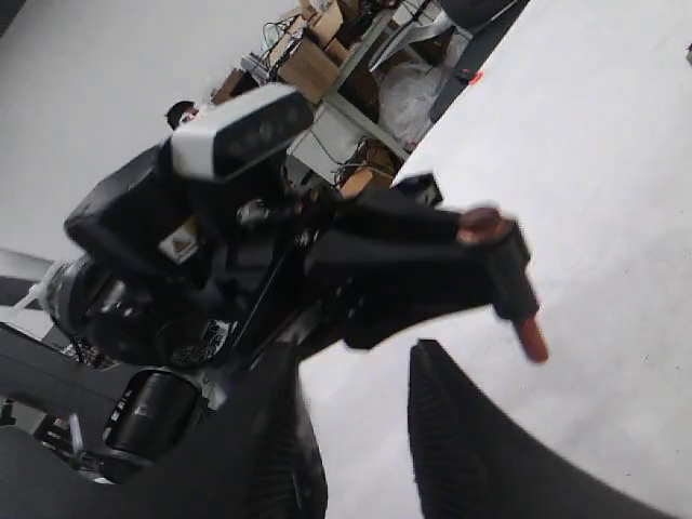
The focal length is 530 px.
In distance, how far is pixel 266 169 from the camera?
0.222m

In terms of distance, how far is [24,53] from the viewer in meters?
3.333

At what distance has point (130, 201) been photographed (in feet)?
0.650

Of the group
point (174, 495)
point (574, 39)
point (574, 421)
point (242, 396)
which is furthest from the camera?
point (574, 39)

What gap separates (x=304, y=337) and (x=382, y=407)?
0.916ft

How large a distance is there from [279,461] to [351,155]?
9.010 feet

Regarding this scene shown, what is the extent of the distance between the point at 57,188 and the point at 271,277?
3995 mm

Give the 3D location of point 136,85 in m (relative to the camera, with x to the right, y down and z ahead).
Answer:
(-1.389, -0.966, 3.451)

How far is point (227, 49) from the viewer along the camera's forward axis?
11.167 ft

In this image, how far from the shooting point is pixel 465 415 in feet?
0.279

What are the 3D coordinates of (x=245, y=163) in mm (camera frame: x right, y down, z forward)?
(-39, -27, 198)

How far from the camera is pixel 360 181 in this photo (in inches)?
98.86

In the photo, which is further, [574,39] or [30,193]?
[30,193]

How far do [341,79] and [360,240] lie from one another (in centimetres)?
218.6

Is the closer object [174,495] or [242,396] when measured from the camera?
[174,495]

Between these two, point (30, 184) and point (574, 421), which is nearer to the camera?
point (574, 421)

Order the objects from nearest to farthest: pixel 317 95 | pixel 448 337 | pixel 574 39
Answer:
pixel 448 337 < pixel 574 39 < pixel 317 95

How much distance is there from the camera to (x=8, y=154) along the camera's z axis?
3549mm

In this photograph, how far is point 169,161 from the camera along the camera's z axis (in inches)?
7.95

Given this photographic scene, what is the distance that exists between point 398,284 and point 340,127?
8.729 ft

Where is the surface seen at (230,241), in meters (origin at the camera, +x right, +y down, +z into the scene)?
(-0.050, 0.003, 0.217)

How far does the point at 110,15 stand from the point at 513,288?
3744mm

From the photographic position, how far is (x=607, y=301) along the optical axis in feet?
1.047
